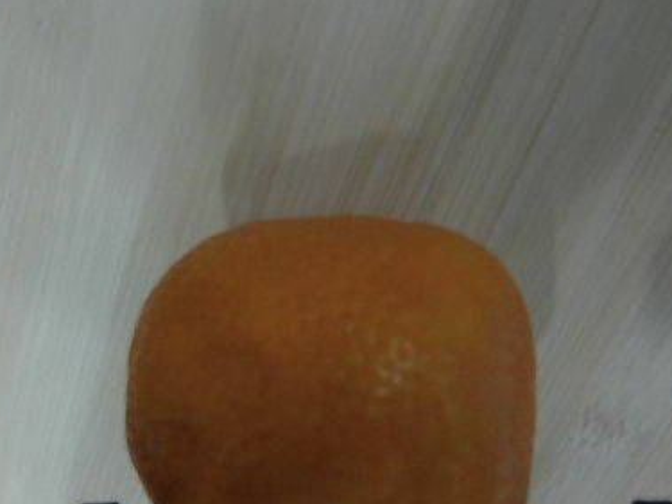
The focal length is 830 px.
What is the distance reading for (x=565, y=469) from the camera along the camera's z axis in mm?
197

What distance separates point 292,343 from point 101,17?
7.0 cm

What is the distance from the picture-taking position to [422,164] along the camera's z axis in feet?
0.533

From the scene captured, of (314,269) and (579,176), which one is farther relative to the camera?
(579,176)

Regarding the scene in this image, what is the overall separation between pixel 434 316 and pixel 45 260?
84mm

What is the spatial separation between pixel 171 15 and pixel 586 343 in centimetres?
11.0

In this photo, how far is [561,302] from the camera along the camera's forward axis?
0.580ft

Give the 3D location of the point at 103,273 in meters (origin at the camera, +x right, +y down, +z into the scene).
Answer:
(-0.049, 0.005, 0.173)

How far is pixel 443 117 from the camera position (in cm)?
15.8

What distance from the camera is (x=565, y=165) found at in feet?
0.534

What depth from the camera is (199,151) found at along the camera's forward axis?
0.527 ft

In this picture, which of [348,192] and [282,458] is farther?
[348,192]

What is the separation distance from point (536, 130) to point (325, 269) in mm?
51

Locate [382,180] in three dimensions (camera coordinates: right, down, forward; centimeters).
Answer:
(0.9, -1.4, 16.4)

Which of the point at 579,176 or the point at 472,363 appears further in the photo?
the point at 579,176

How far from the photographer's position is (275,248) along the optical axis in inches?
5.88

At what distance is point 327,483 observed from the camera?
13.1cm

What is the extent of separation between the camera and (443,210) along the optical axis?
16.7 centimetres

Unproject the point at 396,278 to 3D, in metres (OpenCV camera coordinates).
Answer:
(0.010, 0.005, 0.142)

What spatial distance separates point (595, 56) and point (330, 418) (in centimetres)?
8.2

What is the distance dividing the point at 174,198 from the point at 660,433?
0.121 meters
